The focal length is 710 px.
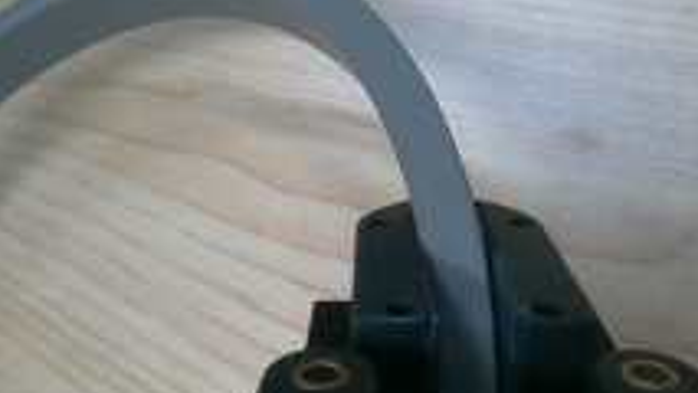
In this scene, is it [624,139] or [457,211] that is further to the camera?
[624,139]

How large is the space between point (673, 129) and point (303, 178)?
8.1 cm

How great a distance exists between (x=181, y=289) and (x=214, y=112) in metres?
0.047

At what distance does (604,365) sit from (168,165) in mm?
146

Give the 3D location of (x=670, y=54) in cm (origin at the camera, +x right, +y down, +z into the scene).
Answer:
(6.1, -2.7, 13.5)

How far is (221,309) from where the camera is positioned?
0.170 metres

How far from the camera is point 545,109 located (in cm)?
14.5

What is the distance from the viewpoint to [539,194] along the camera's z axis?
0.140 m

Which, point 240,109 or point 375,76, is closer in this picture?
point 375,76

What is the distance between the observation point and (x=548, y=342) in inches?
2.84

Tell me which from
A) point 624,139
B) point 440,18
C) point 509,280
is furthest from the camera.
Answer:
point 440,18

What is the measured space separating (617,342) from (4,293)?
0.174 meters

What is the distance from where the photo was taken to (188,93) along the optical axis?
19.8 cm

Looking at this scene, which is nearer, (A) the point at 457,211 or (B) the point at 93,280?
(A) the point at 457,211

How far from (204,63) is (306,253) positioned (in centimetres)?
6.7

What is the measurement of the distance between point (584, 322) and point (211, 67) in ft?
0.481

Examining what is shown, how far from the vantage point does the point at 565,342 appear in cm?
7.2

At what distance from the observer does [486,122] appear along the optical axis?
5.92 inches

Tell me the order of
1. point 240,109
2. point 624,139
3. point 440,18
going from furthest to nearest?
point 240,109, point 440,18, point 624,139

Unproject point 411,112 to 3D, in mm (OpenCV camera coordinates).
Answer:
(8, -11, 97)

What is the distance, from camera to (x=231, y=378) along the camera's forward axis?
163 millimetres

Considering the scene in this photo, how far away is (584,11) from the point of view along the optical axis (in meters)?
0.147

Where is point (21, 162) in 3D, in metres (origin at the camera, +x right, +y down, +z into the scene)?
(-0.103, -0.011, 0.227)
